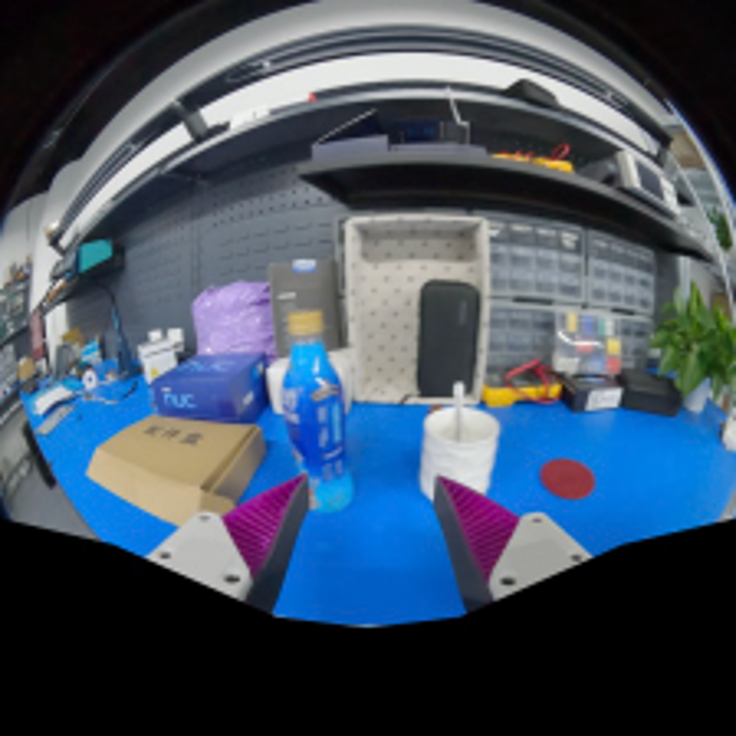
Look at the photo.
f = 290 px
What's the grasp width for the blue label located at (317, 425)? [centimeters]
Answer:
I'd put it at 5.2 cm.
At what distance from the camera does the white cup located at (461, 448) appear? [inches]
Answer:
Estimated at 10.2 in.
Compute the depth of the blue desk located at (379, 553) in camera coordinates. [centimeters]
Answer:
23.6 cm.
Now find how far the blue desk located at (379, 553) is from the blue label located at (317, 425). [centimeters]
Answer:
Straight line: 14.2 cm.
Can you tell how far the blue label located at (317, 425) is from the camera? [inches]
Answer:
10.0 in.
